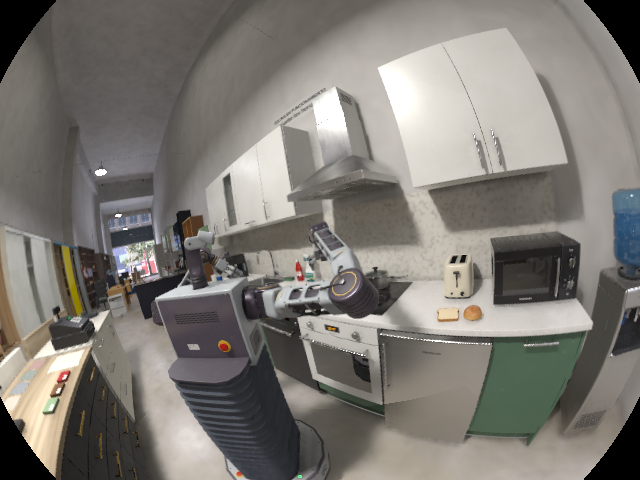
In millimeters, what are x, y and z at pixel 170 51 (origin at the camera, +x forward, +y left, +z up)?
(3277, 4209, 5307)

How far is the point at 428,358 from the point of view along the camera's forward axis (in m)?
0.791

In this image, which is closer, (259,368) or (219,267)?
(259,368)

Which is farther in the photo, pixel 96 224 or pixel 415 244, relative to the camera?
pixel 96 224

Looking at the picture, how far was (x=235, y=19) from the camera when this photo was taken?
244.3cm

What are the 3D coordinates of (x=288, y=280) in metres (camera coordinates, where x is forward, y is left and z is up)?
(2.134, 0.319, -0.410)

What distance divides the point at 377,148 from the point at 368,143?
0.087 m

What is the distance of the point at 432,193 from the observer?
1230mm

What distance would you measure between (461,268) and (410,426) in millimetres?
1013

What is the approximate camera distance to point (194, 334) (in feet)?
2.035

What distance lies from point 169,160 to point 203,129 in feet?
14.578

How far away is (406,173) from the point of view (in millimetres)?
1327

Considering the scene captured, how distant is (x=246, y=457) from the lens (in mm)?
530

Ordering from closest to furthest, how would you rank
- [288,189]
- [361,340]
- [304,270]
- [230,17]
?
[361,340], [288,189], [304,270], [230,17]

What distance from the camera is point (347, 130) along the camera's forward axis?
1297 mm

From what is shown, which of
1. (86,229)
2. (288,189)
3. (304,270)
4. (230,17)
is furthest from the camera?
(86,229)

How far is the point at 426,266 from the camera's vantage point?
1339 millimetres

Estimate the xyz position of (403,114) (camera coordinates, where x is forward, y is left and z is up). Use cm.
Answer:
(94.4, -44.2, 66.4)

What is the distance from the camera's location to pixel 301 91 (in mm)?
1777

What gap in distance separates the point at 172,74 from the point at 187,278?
750.7cm

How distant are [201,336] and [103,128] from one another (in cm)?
1054.5

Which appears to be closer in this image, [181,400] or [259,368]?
[259,368]

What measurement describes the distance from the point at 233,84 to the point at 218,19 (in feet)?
10.883
